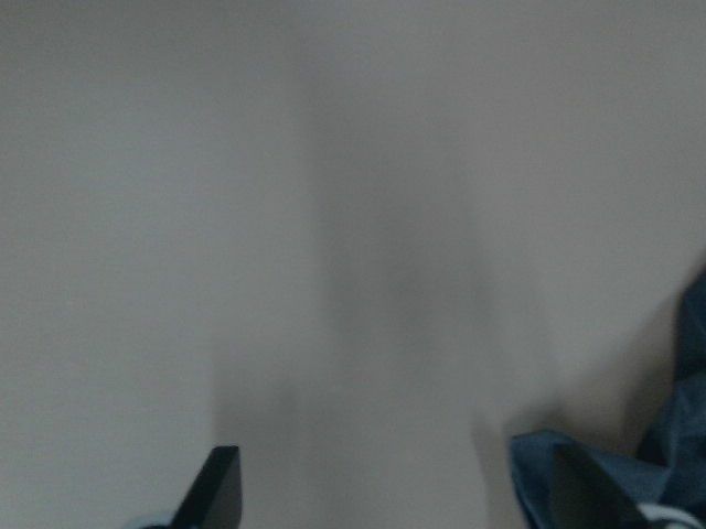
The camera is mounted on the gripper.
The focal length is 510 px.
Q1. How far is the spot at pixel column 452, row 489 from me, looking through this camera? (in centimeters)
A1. 24.0

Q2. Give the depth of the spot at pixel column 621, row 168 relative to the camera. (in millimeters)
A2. 296

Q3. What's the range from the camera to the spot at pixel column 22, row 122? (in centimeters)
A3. 24.3

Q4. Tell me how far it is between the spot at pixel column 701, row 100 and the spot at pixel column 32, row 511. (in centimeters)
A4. 42.5

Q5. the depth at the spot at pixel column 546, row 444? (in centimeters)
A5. 24.0

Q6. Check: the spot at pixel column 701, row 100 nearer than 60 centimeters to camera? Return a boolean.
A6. True

